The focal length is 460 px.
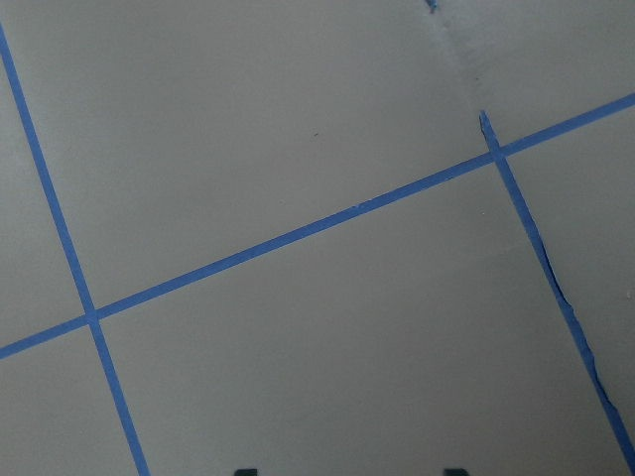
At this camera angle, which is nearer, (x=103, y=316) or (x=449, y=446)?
(x=449, y=446)

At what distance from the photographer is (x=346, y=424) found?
16.07 inches

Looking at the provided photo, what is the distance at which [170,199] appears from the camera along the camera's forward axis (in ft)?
1.437

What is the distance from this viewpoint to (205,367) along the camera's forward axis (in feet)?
1.389

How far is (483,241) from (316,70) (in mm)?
220

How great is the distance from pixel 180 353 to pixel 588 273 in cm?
37.0

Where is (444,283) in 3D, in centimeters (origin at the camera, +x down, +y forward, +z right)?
(3.8, 40.9, 11.2)

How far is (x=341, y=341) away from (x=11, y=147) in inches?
14.83

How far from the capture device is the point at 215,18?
44.7cm

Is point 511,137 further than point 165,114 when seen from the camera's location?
No

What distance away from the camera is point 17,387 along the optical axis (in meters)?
0.438

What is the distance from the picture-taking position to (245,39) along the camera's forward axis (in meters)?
0.443

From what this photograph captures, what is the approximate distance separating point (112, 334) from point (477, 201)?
1.174 ft

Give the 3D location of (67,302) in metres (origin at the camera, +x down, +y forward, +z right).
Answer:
(0.059, 0.440, -0.238)

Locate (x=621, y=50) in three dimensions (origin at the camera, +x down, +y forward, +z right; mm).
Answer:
(-170, 409, 271)

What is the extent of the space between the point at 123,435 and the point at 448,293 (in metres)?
0.325

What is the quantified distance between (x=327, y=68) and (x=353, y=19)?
0.174 feet

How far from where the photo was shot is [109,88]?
452 millimetres

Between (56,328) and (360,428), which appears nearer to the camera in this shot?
(360,428)

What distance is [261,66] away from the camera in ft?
1.441

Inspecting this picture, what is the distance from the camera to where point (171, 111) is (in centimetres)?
44.4
